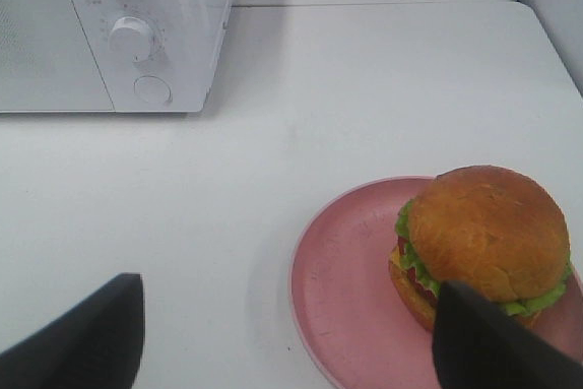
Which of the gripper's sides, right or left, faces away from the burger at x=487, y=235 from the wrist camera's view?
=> left
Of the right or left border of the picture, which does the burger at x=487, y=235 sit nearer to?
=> right
